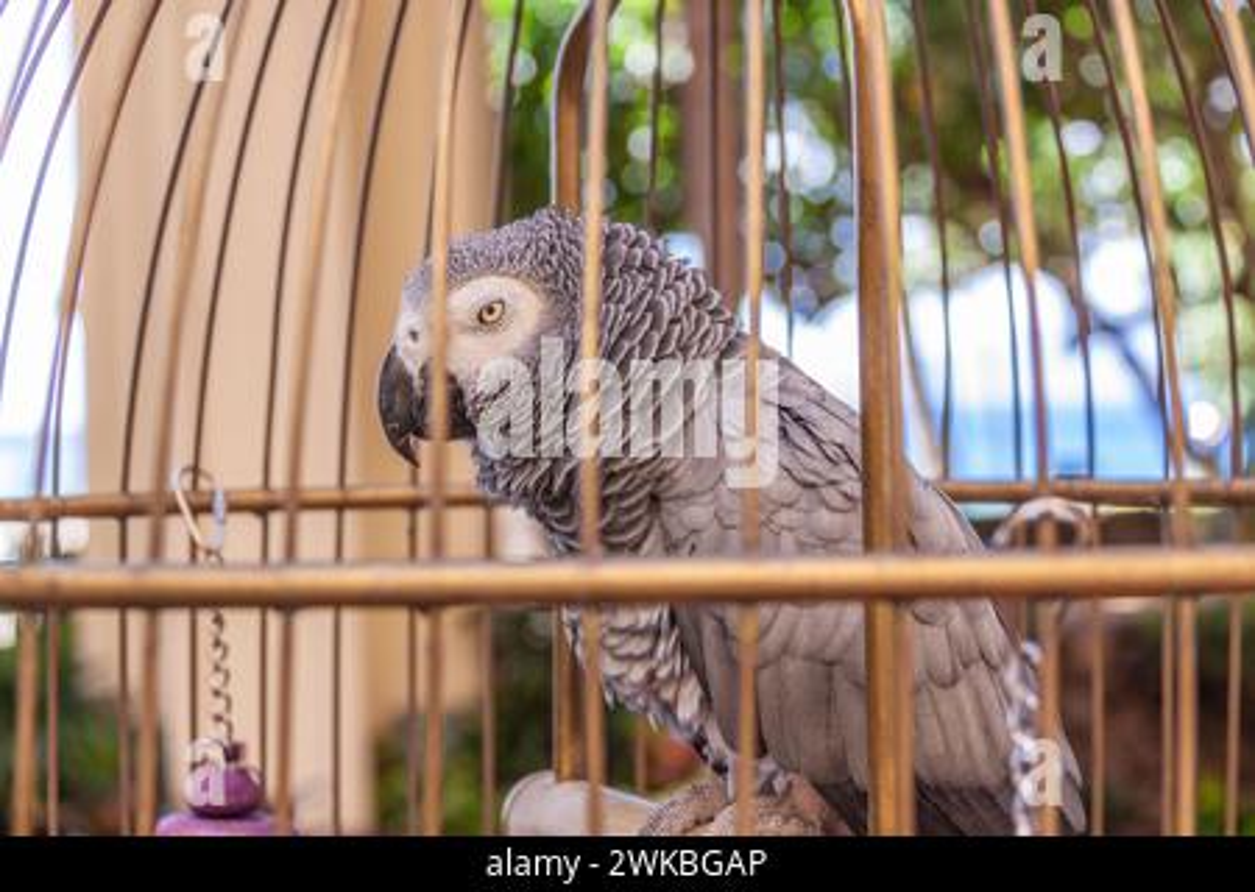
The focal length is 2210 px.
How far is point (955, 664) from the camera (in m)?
0.70
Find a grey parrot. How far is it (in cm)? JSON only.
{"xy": [709, 522], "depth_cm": 69.8}
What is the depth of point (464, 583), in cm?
52.1
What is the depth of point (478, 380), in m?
0.71
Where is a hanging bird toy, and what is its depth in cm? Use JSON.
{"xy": [218, 754], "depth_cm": 71.4}
